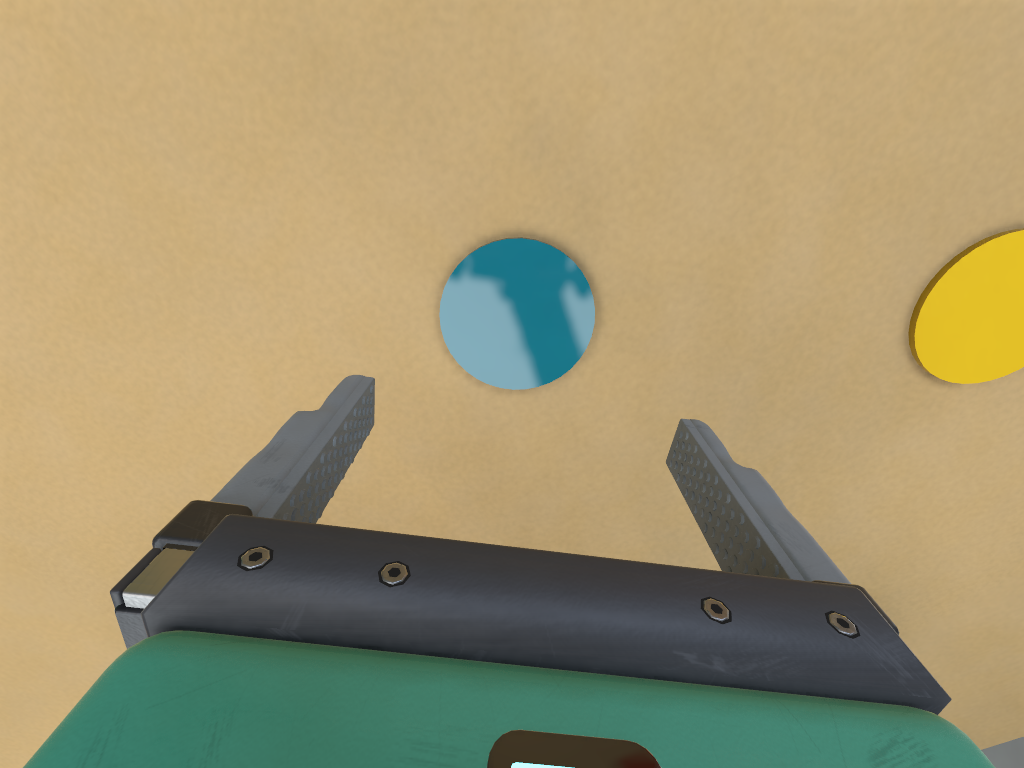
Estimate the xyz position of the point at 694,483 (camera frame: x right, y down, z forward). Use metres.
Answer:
(0.059, 0.032, 0.144)

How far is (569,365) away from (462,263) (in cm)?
9.6

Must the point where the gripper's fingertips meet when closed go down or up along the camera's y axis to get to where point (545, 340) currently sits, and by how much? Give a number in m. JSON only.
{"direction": "up", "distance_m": 0.042}

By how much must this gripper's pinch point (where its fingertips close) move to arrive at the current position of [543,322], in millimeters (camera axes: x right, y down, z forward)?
(15, -53, 123)

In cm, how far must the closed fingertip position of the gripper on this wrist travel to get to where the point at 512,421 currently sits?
15.9

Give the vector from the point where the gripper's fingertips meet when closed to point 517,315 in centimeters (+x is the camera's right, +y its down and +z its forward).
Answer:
(-0.2, -5.8, 12.1)

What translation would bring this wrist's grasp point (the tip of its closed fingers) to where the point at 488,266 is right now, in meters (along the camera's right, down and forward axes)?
(-0.020, -0.086, 0.108)

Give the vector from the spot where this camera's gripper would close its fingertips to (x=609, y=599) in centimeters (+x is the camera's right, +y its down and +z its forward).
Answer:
(1.0, 2.0, -9.5)

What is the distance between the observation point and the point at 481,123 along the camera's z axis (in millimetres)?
245

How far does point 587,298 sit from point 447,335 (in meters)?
0.093

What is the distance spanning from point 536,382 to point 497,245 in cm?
9.4

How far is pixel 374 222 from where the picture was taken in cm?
26.7

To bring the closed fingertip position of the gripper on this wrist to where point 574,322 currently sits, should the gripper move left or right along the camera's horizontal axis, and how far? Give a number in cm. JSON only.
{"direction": "right", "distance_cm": 3.5}

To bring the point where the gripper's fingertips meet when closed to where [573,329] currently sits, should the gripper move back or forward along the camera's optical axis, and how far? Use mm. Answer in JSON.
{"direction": "forward", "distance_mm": 124}

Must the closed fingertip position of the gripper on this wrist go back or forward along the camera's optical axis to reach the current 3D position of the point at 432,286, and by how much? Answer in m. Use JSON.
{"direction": "forward", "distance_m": 0.119}

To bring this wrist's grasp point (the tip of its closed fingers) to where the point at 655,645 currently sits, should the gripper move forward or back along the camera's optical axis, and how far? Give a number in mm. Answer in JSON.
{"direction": "back", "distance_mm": 101}

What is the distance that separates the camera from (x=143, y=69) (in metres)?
0.236

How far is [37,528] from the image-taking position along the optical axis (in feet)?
1.209

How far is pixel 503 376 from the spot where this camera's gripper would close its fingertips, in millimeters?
140

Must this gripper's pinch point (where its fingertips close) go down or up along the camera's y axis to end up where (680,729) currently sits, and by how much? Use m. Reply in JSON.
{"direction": "down", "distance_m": 0.027}
